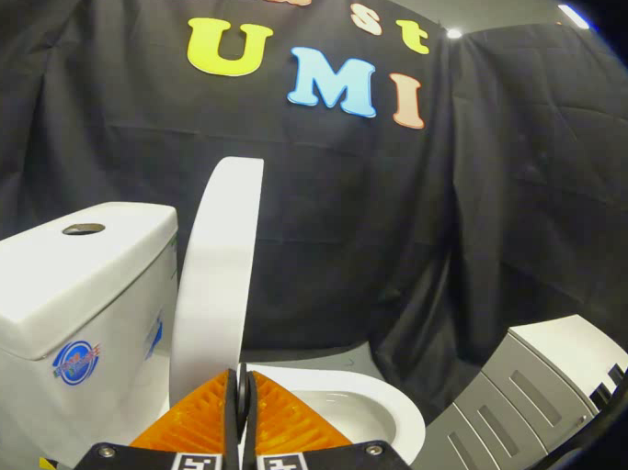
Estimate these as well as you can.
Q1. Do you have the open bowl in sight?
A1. Yes

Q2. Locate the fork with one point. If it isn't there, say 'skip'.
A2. skip

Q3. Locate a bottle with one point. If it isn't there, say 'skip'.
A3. skip

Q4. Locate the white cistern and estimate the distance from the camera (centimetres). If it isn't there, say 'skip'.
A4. (54, 292), 12 centimeters

